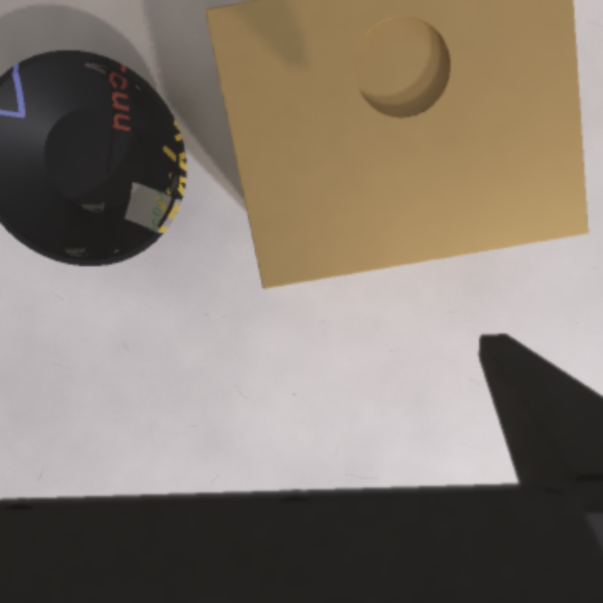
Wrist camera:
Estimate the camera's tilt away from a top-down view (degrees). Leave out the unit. 16
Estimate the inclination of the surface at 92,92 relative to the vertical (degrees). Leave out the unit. 48
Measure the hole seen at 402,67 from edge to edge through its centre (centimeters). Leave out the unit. 3
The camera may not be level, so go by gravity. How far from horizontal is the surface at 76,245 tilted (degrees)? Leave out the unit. 45
